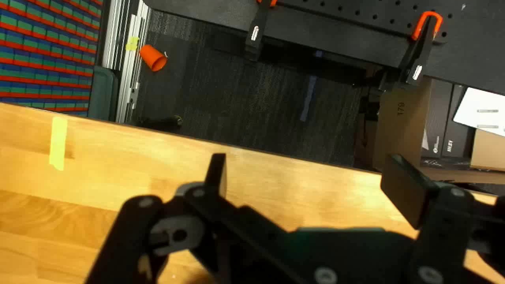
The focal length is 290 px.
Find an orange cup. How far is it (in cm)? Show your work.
Position in the image: (153, 57)
Edge pixels: (142, 46), (163, 67)
Size in pixels = sqrt((163 - 142)**2 + (67 - 46)**2) = 30 px
Real size ~ 11.7 cm
Depth = focal length * real size / size in pixels = 290 * 11.7 / 30 = 113.1 cm
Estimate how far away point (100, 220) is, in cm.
40.1
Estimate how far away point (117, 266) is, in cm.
7.8
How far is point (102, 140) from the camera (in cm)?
38.8
